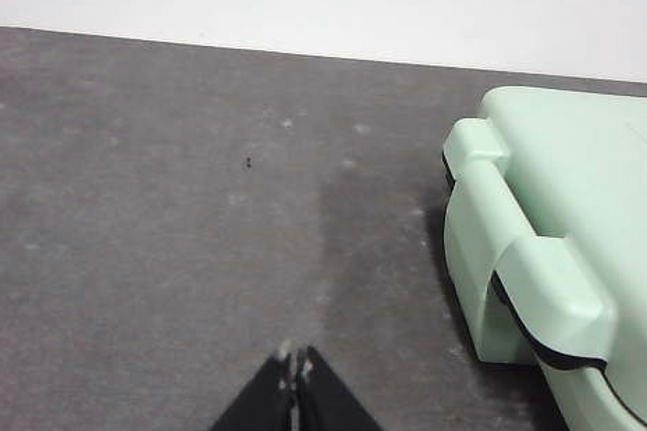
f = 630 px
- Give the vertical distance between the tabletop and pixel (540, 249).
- It's 0.077 metres up.
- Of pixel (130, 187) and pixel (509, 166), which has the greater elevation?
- Pixel (509, 166) is higher.
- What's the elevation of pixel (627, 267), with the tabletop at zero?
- It's 0.086 metres up.
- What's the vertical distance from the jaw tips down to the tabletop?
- The tips are 0.122 metres up.
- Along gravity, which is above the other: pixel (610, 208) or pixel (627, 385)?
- Pixel (610, 208) is higher.
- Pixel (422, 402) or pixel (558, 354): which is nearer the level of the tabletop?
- Pixel (422, 402) is lower.
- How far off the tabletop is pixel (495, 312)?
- It's 0.034 metres up.
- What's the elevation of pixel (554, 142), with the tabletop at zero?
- Its height is 0.087 metres.
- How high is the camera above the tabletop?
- It's 0.211 metres up.
